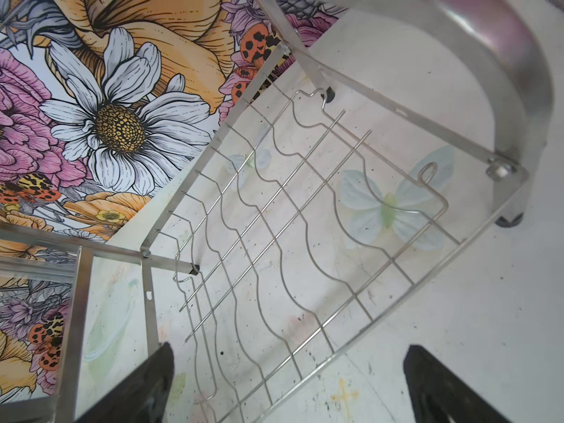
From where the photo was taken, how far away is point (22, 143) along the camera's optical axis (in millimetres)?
448

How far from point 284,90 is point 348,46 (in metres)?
0.11

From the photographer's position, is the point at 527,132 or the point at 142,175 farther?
the point at 142,175

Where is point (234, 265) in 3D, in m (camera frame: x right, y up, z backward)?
(-0.064, -0.070, -0.324)

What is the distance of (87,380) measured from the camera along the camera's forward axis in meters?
0.52

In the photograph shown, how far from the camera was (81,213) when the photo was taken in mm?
617

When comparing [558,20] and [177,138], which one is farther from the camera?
[177,138]

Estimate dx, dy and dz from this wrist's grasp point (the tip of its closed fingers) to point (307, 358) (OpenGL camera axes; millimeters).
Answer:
(23, -75, -126)

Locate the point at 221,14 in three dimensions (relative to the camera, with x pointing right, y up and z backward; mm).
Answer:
(-83, 255, -346)

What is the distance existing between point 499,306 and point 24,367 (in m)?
1.05

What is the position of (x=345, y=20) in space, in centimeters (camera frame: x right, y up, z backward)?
(9.0, 25.0, -34.3)

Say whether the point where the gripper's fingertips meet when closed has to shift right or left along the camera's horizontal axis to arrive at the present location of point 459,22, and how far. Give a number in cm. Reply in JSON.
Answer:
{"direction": "right", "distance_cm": 5.4}

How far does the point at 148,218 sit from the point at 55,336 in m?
0.53

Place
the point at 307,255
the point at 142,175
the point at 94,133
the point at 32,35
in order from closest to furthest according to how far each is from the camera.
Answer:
the point at 307,255, the point at 32,35, the point at 94,133, the point at 142,175

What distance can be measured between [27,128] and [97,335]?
16.89 inches

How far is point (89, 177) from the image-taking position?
53.1 centimetres

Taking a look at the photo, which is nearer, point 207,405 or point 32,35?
point 207,405

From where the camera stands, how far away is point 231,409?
0.834 ft

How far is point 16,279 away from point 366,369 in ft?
3.36

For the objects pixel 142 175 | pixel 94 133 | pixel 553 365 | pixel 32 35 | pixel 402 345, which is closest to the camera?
pixel 553 365

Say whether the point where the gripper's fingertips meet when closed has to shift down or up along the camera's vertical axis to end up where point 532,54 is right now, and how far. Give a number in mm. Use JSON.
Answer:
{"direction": "up", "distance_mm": 102}

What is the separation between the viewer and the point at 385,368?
17.6cm

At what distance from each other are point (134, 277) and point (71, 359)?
1.180 ft

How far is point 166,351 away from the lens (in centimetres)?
8.8

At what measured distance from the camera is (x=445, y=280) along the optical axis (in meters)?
0.17

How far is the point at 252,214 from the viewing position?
33.5 centimetres

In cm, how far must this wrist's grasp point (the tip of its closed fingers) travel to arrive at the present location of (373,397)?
13.5
